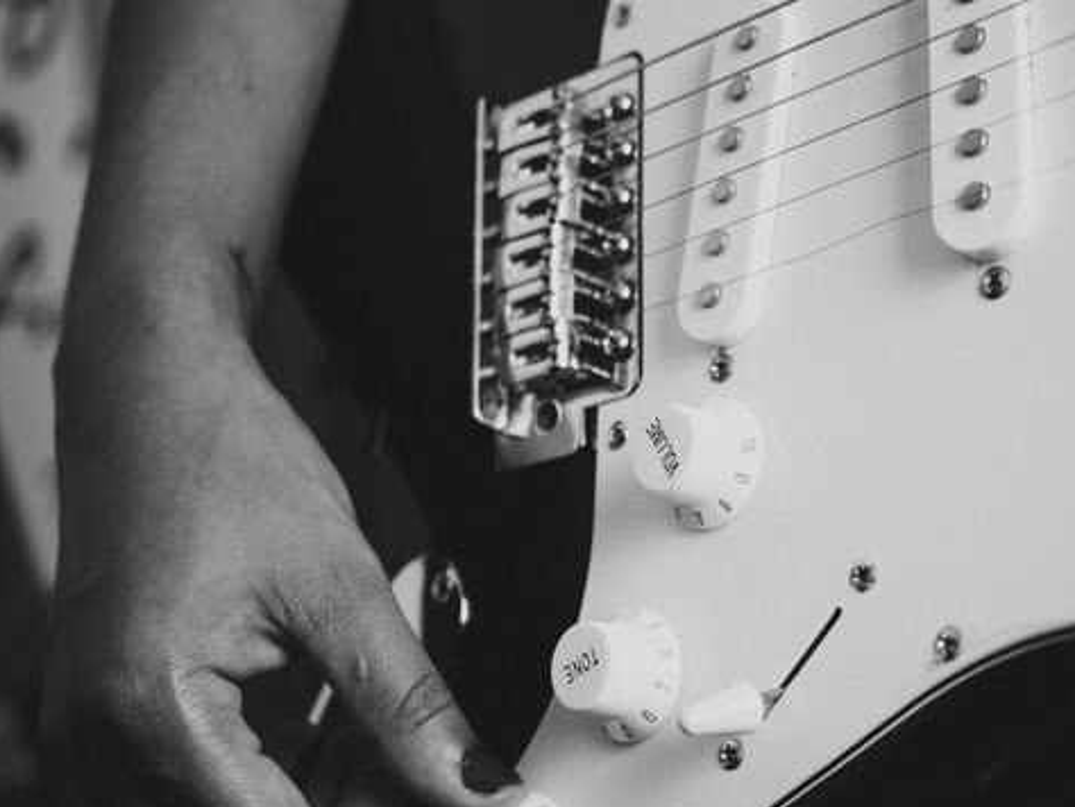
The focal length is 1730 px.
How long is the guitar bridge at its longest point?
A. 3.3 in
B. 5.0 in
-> A
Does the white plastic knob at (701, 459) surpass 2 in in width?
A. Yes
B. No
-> B
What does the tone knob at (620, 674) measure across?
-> 0.9 in.
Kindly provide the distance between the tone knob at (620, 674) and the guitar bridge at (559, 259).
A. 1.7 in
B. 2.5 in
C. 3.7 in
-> C
